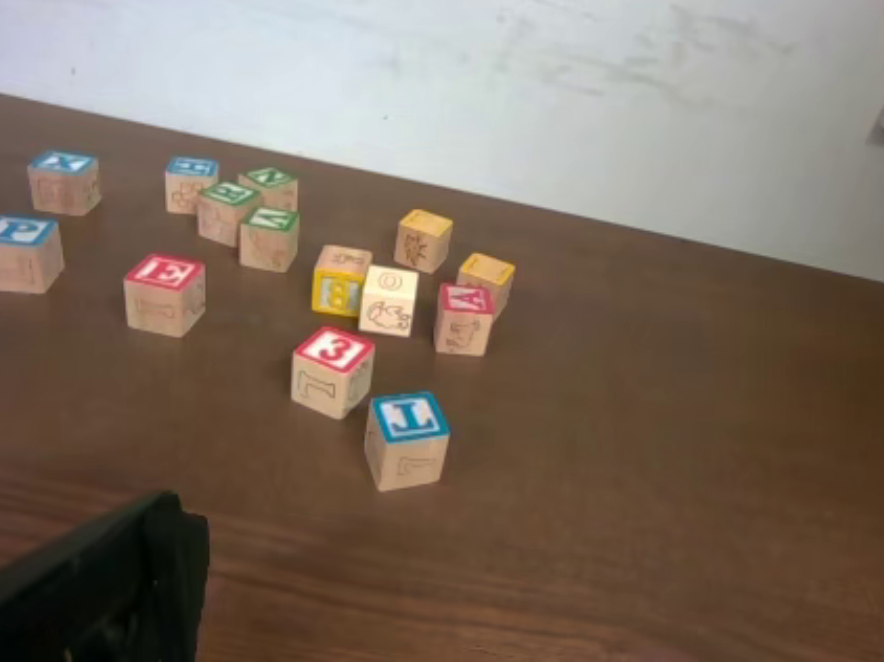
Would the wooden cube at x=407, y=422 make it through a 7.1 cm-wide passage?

Yes.

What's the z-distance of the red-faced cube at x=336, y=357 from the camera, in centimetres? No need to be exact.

Estimated at 33 cm.

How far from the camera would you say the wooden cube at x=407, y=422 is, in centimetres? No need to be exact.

Depth: 30 cm.

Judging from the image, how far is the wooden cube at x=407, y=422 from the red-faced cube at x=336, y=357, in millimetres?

Straight line: 55 mm.

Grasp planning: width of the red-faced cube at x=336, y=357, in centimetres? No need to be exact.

Just about 4 cm.

